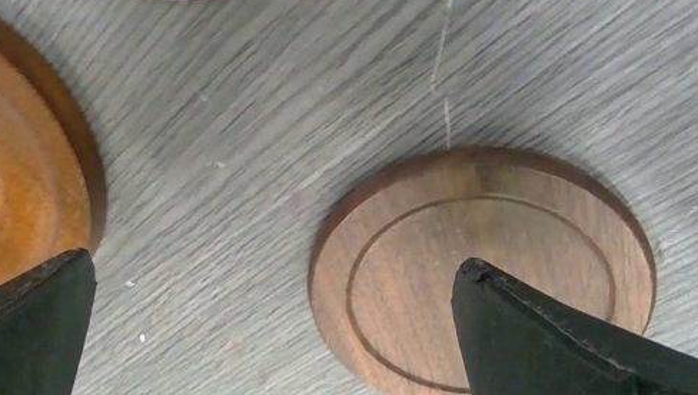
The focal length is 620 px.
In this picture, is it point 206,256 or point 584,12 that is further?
point 206,256

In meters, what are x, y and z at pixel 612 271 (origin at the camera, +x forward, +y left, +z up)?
(0.161, -0.065, -0.018)

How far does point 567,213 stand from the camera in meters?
0.15

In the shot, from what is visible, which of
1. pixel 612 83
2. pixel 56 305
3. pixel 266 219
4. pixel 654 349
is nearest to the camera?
pixel 654 349

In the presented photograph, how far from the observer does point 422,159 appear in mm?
155

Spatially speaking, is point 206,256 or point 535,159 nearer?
point 535,159

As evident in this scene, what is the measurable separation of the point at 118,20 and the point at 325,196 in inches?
2.70

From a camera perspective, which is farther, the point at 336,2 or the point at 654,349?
the point at 336,2

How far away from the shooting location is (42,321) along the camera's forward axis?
0.11 metres

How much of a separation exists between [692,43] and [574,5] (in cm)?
2.6

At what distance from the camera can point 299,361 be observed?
199 millimetres

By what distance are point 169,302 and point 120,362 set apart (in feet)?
0.12

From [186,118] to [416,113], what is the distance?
5.8 centimetres

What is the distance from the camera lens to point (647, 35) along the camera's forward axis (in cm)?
13.7

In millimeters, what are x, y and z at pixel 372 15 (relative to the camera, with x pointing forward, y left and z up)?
(140, -5, 41)

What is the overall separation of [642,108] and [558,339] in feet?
0.23

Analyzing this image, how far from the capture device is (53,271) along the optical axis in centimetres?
12.3

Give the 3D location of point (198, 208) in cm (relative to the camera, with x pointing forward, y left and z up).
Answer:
(17.2, 4.3, -0.3)

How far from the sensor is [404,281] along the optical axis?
169 mm

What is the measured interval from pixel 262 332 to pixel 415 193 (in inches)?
2.91

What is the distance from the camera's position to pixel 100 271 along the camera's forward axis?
18.8 cm

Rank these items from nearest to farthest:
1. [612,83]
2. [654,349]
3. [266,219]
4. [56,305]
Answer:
[654,349], [56,305], [612,83], [266,219]

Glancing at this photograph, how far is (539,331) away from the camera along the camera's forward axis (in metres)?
0.10
